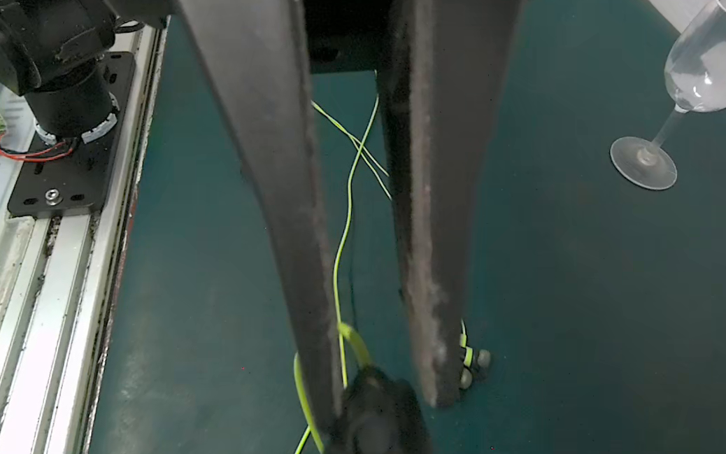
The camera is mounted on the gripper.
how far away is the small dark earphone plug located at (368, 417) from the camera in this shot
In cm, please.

Approximately 8.6 centimeters.

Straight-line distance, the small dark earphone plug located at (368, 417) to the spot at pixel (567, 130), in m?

Approximately 0.538 meters.

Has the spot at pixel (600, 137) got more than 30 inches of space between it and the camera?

No.

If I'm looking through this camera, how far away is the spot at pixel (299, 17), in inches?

Approximately 2.7 inches.

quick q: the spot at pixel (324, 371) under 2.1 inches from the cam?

No.

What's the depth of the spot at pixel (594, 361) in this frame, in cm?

Approximately 39.6 centimeters.

